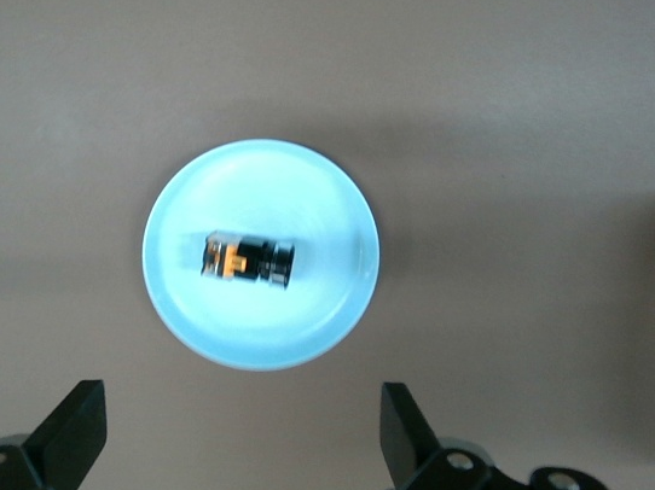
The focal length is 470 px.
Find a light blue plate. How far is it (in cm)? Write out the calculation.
Location: (266, 188)
Edges: (143, 255), (378, 255)
Size in pixels = 378 - 143 = 235 px
Physical size ≈ 18.5 cm
Distance = focal length · physical size / size in pixels = 470 · 18.5 / 235 = 37.0 cm
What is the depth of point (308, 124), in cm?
36.5
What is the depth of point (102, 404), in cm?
15.1
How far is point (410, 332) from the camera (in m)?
0.40
